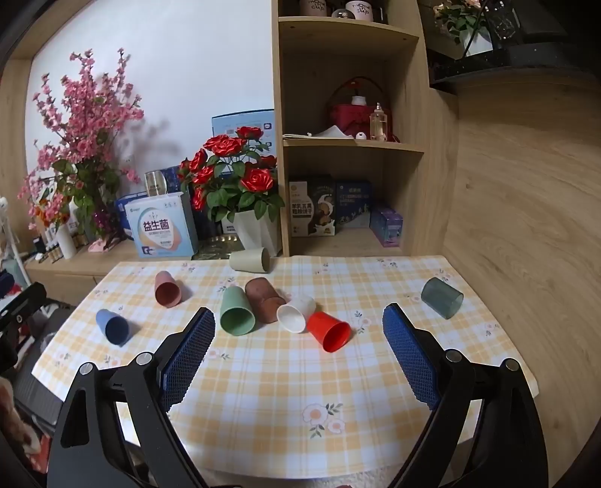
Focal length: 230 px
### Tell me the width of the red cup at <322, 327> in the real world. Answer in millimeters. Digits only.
52

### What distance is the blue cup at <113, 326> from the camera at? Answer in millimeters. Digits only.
383

